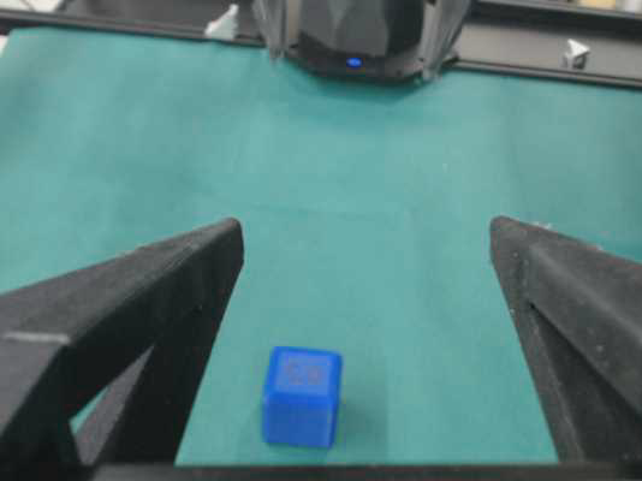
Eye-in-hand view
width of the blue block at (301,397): 3.8 centimeters
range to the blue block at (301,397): 40.0 centimeters
